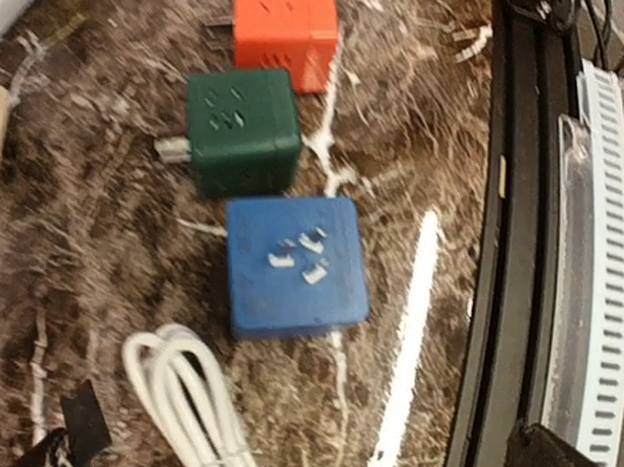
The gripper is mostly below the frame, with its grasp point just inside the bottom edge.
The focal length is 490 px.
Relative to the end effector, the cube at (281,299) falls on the left.
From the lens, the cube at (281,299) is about 20.7 cm away.
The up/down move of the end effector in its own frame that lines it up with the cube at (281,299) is 3.4 cm down.
